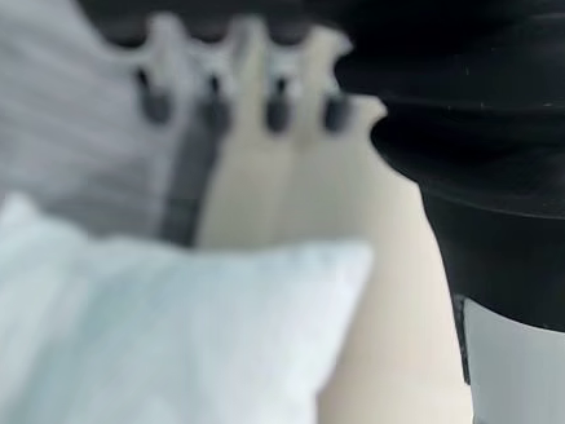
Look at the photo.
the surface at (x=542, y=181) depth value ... 2.5 inches
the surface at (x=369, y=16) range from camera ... 2.6 inches
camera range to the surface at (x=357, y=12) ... 2.6 inches
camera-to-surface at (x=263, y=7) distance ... 3.3 inches
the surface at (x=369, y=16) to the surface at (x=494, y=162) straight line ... 1.2 inches
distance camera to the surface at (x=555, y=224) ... 2.9 inches
